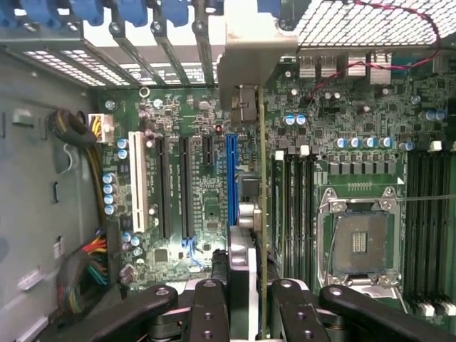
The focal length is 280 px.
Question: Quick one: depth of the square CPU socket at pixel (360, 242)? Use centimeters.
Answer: Maybe 25.7 cm.

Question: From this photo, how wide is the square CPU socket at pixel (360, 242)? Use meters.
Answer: 0.049 m wide.

